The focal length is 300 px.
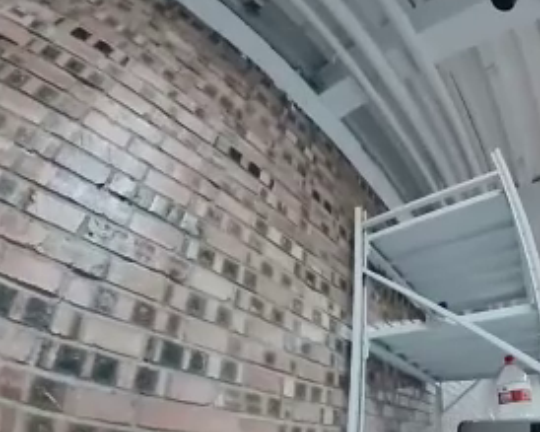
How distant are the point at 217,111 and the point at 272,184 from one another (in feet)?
0.935

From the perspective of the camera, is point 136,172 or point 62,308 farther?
point 136,172

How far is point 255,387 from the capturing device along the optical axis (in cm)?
62.2

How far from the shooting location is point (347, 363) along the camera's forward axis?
0.908 meters

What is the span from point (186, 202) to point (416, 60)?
1247mm

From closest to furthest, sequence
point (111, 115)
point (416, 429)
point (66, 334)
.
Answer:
point (66, 334) < point (111, 115) < point (416, 429)

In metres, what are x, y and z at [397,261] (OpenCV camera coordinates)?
(0.580, 0.185, 1.296)

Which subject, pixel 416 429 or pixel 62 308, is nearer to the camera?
pixel 62 308

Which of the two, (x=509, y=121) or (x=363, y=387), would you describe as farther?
(x=509, y=121)

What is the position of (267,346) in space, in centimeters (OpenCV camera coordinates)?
(-1.0, 32.6, 70.4)

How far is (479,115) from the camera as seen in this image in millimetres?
1799

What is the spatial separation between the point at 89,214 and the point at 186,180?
26.1cm

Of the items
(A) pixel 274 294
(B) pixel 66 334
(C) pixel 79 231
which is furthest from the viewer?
(A) pixel 274 294

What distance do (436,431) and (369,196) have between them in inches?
53.79

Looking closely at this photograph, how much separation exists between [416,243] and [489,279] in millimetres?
509

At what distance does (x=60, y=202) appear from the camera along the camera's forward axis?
0.522 meters

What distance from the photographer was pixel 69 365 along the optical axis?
401 millimetres

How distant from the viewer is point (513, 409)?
58.6 cm

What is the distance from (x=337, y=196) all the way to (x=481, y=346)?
2.727 ft

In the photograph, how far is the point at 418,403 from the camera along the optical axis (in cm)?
120.9

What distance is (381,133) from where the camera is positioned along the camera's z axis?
209.9cm

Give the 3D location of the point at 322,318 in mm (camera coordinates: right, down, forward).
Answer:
(169, 322, 906)

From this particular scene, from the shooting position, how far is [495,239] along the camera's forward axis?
1.050 metres
